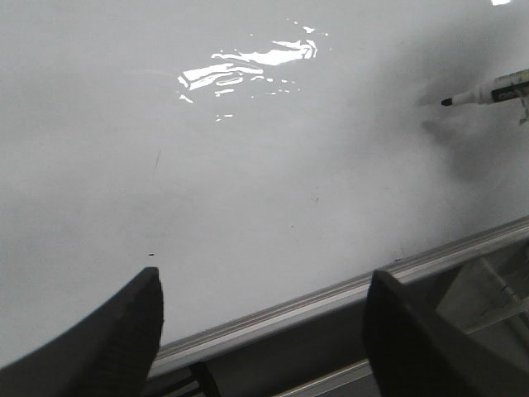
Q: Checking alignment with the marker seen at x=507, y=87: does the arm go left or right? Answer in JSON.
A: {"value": "right"}
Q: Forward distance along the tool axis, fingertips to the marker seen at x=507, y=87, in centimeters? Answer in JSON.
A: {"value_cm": 14.7}
